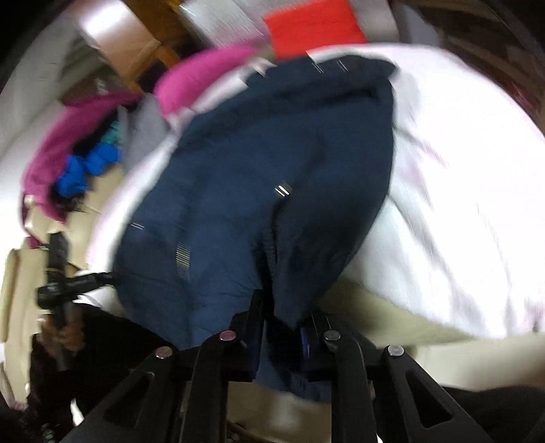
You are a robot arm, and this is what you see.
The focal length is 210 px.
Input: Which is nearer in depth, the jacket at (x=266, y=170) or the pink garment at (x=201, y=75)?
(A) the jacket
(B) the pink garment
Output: (A)
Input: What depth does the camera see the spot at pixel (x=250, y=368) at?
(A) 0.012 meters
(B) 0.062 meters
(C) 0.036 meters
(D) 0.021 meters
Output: (B)
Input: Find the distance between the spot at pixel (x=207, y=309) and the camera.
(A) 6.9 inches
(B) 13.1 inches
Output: (A)
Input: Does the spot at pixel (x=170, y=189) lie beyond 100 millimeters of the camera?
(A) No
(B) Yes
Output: (B)
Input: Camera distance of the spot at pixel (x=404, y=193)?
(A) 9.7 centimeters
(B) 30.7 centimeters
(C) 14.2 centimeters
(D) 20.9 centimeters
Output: (C)
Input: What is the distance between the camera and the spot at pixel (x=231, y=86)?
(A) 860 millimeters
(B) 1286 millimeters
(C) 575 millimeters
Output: (C)
